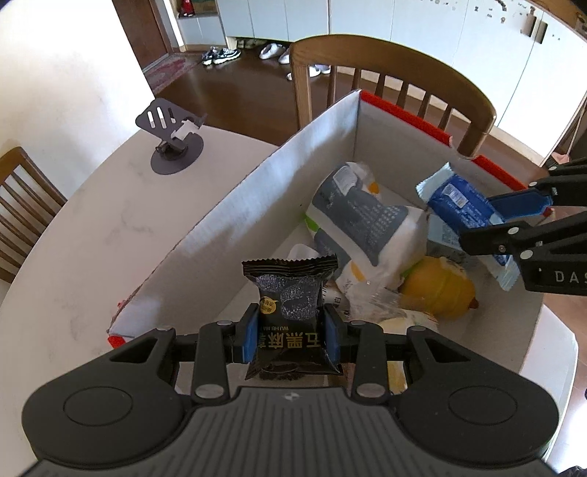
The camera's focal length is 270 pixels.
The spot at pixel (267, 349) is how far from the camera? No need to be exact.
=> roughly 12 cm
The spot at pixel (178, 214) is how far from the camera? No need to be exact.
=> roughly 30 cm
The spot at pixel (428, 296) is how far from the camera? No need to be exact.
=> roughly 19 cm
